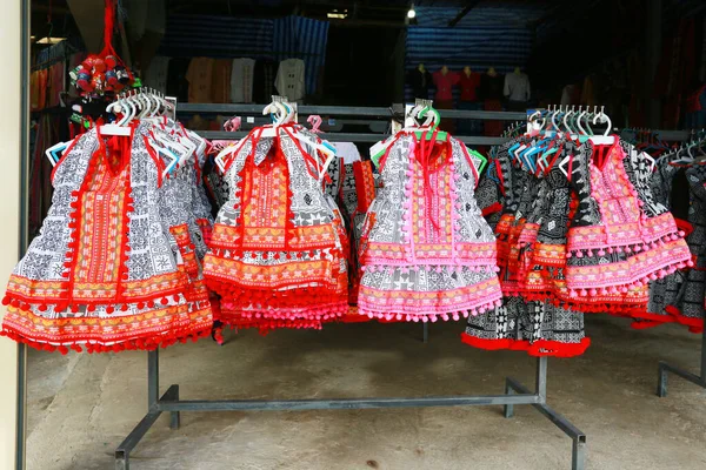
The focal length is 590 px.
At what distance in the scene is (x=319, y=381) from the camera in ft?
13.3

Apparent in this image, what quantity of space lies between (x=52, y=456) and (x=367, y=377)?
2.01 metres

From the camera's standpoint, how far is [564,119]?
2.68m

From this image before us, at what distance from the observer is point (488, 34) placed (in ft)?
23.1

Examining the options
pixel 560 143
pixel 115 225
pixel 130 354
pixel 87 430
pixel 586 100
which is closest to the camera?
pixel 115 225

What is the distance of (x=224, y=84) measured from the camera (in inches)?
242

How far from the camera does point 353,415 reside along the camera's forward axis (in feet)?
11.1

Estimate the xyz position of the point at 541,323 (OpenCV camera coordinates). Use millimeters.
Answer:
(898, 422, 2797)

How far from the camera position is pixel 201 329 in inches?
86.2

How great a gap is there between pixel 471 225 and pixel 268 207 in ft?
2.59

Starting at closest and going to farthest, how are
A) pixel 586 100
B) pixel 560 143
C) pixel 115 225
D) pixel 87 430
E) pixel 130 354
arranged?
pixel 115 225
pixel 560 143
pixel 87 430
pixel 130 354
pixel 586 100

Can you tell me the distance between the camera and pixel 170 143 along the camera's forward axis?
7.30 ft

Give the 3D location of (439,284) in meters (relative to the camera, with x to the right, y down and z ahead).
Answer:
(0.33, 0.19, 2.23)

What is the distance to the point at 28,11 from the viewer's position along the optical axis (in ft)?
7.38

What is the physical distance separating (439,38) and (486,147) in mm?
2020

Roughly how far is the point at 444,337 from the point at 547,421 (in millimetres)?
1832

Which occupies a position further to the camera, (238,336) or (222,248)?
(238,336)

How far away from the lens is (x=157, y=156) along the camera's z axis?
2150mm

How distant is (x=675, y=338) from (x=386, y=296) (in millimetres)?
4084

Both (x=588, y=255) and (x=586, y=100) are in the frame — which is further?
(x=586, y=100)

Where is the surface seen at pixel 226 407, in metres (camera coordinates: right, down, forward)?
(-0.61, 0.83, 2.82)

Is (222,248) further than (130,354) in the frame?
No

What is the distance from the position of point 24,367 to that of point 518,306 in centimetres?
216
